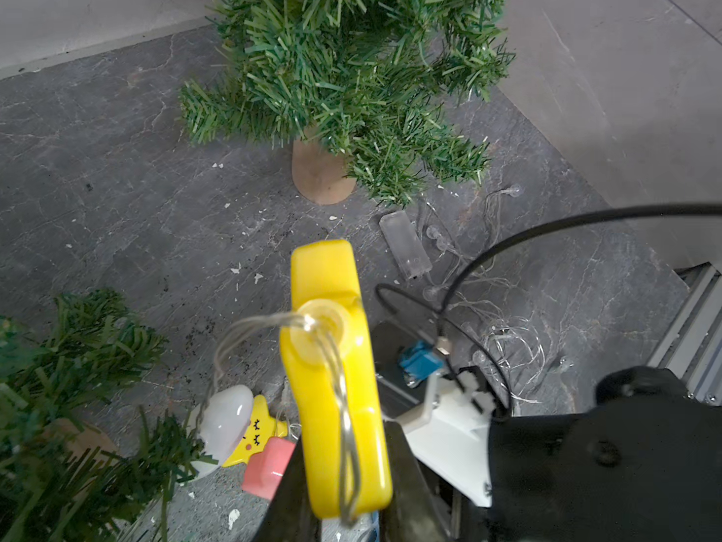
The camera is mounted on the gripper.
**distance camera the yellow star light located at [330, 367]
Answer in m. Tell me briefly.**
0.07 m or so.

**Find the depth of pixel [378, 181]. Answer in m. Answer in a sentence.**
The camera is 0.22 m from pixel [378, 181].

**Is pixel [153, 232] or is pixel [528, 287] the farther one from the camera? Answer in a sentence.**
My answer is pixel [528, 287].

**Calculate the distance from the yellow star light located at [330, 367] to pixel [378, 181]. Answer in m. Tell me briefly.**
Estimated: 0.18 m.

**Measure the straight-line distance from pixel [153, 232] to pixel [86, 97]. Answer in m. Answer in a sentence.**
The distance is about 0.19 m.

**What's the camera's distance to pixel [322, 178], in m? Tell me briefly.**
About 0.36 m.

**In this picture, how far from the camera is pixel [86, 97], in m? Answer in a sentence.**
Pixel [86, 97] sits about 0.38 m away.

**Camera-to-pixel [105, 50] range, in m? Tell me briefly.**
About 0.41 m from the camera.

